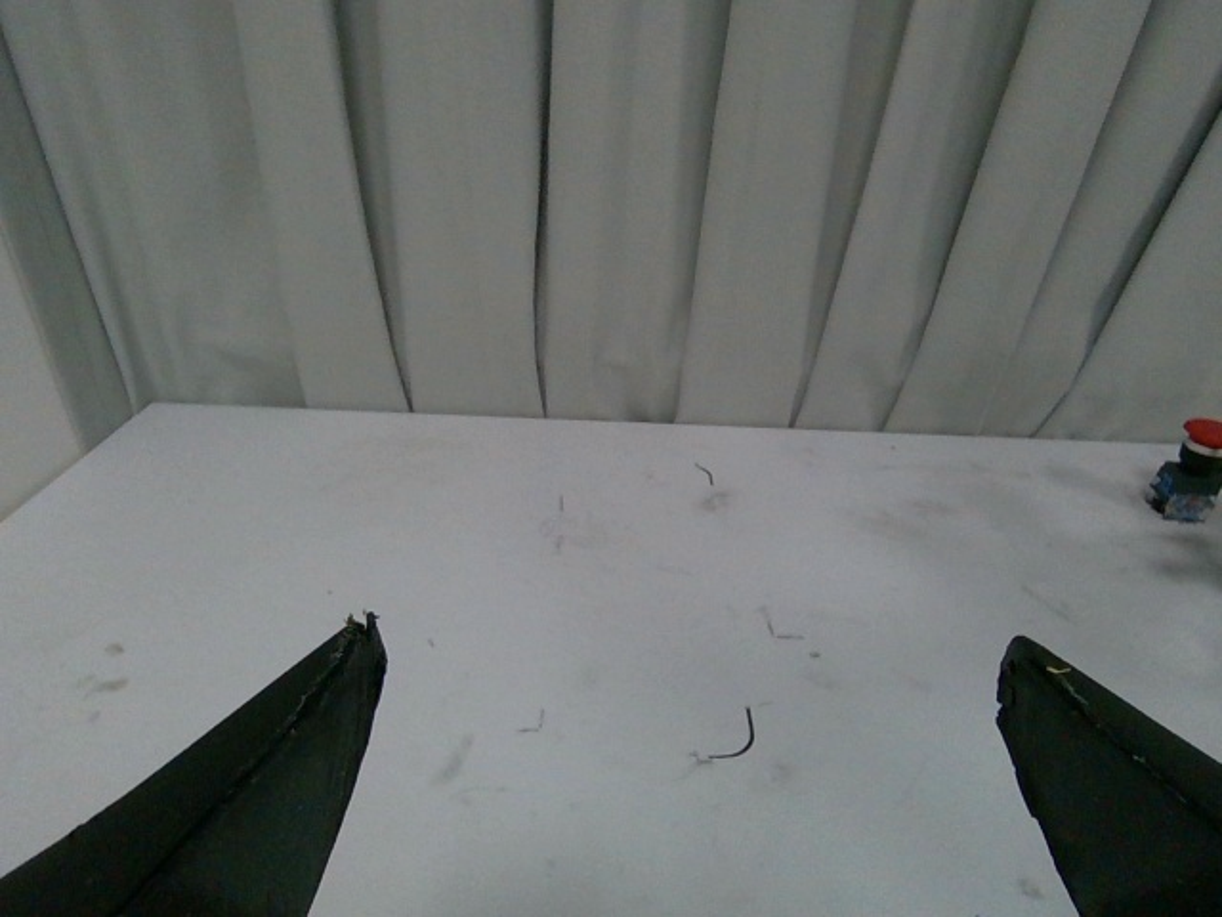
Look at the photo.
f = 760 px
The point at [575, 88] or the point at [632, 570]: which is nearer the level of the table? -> the point at [632, 570]
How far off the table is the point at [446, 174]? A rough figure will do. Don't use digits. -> twenty-two centimetres
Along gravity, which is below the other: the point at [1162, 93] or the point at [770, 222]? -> the point at [770, 222]
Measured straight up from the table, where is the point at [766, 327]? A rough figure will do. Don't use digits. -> eleven centimetres
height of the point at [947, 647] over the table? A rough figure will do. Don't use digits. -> zero centimetres
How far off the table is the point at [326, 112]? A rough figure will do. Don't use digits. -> twenty-six centimetres
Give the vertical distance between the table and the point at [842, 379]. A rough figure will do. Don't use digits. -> six centimetres
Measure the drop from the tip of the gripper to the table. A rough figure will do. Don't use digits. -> twenty-six centimetres
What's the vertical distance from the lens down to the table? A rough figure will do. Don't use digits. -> thirty-three centimetres
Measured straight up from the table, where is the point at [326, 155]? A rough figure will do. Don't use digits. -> twenty-three centimetres
